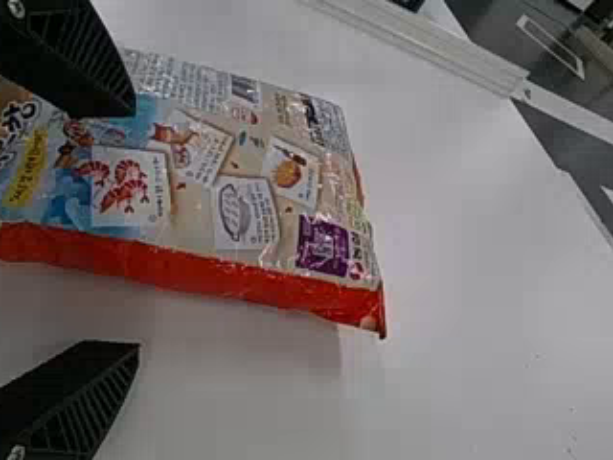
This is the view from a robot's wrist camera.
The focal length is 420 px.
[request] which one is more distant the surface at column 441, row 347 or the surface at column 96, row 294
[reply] The surface at column 441, row 347 is deeper.
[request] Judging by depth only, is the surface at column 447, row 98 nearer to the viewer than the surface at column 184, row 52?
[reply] no
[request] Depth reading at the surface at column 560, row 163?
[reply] It's roughly 2.881 m from the lens.
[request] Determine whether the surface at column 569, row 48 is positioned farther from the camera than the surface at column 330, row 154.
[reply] yes
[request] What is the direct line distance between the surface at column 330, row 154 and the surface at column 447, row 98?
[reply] roughly 0.345 m
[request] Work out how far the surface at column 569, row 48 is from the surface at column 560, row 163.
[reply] Just about 4.259 m.
